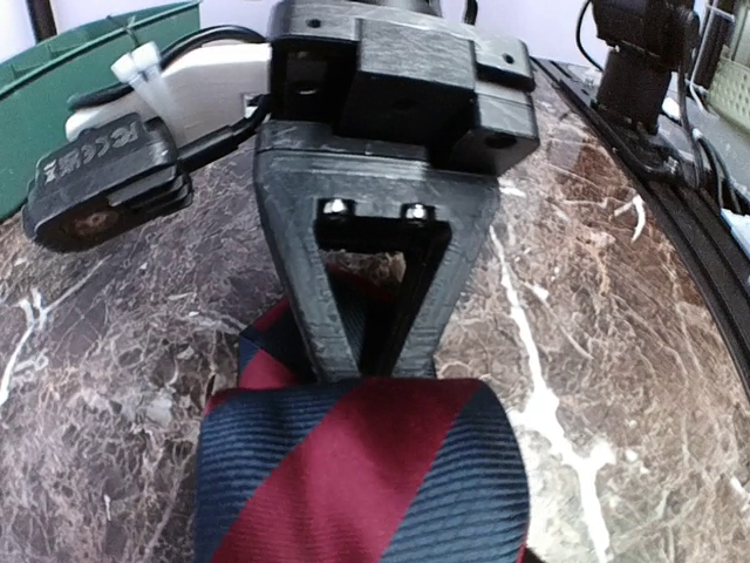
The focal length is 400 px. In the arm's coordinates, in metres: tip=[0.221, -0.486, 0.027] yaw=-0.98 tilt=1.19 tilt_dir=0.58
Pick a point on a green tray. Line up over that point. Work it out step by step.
Green tray: at (72, 63)
Where the gripper would land: (372, 509)
Offset right in the picture ≈ -0.215 m
Offset up in the picture ≈ 0.233 m
Picture right, in the arm's axes = (cos(yaw), sin(yaw)) = (cos(-0.98), sin(-0.98)) = (0.557, -0.830)
Picture up, in the arm's axes = (-sin(yaw), cos(yaw)) = (0.830, 0.557)
Move = offset right × picture right + offset up × picture up = -0.215 × (0.557, -0.830) + 0.233 × (0.830, 0.557) = (0.074, 0.308) m
Goal = tip + move = (0.221, -0.486) + (0.074, 0.308) = (0.295, -0.178) m
Length of the move = √(0.074² + 0.308²) = 0.317 m
Lined up already (within 0.02 m)? 0.317 ≥ 0.02, so no
